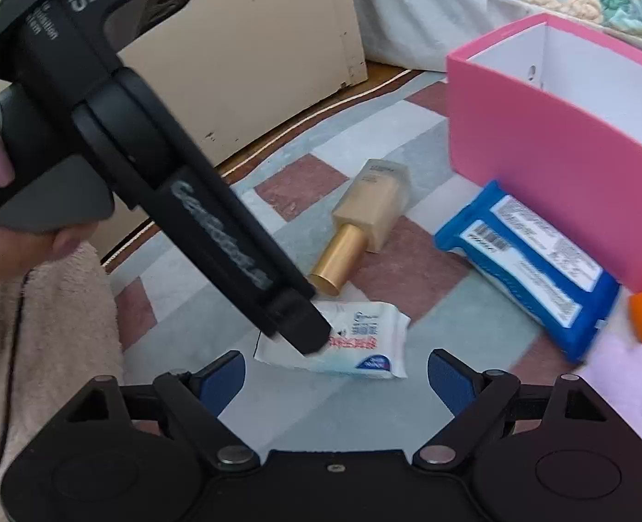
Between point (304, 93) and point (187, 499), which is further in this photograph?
point (304, 93)

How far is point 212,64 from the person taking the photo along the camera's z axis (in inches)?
11.28

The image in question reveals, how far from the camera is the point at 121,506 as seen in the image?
0.037 meters

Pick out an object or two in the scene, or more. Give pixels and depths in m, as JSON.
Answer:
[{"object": "beige cabinet", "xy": [257, 42], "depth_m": 0.299}, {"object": "white bed skirt", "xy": [431, 28], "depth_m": 0.344}]

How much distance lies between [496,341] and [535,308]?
0.032 m

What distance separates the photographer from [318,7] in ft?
1.010

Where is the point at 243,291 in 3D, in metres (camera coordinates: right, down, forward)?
(-0.022, 0.008, 0.093)

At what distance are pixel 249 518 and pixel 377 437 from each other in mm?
151

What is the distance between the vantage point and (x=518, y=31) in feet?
0.739

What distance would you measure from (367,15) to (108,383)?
1.628 ft

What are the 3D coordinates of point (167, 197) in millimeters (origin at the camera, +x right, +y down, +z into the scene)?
(-36, -15, 74)

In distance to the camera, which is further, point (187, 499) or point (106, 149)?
point (106, 149)

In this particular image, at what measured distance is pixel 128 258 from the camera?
12.31 inches

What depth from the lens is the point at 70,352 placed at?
0.177 meters

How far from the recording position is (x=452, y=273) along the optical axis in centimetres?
22.0

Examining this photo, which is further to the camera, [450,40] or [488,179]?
[450,40]

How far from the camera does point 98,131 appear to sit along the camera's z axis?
64 millimetres

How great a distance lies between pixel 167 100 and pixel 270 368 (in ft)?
0.859
